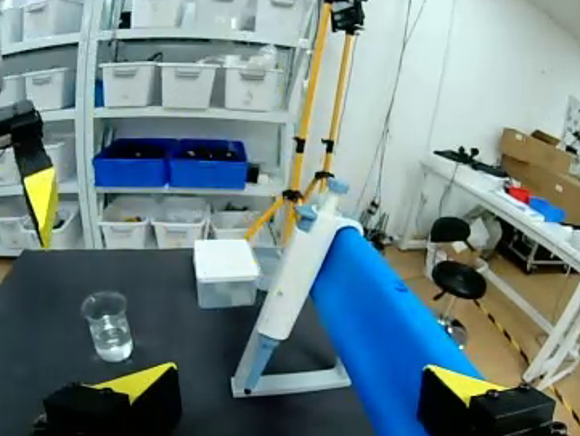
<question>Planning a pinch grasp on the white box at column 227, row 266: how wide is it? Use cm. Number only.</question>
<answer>10.6</answer>
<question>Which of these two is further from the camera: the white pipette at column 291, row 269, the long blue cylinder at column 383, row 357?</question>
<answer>white pipette</answer>
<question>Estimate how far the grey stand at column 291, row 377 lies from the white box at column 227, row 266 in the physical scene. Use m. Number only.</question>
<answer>0.223</answer>
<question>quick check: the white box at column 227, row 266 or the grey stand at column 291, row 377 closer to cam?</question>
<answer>grey stand</answer>
